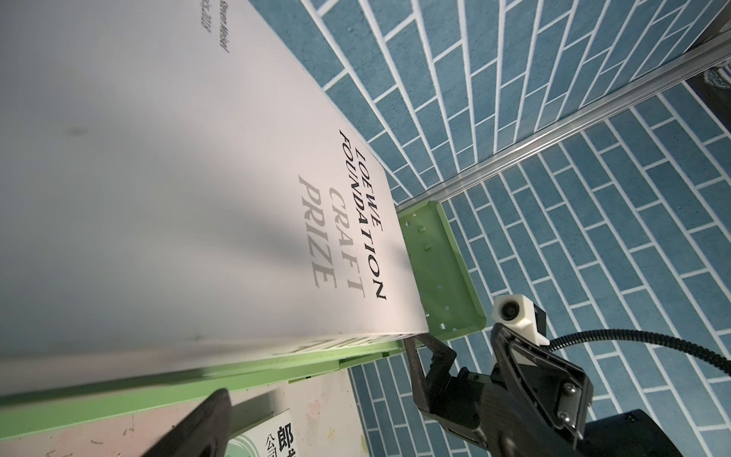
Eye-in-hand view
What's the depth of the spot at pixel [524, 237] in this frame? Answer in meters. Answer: Roughly 0.572 m from the viewpoint.
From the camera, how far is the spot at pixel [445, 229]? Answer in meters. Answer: The depth is 0.393 m.
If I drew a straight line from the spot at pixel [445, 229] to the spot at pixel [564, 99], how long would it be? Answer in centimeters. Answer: 35.6 cm or so.
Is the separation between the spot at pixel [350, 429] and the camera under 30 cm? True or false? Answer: False
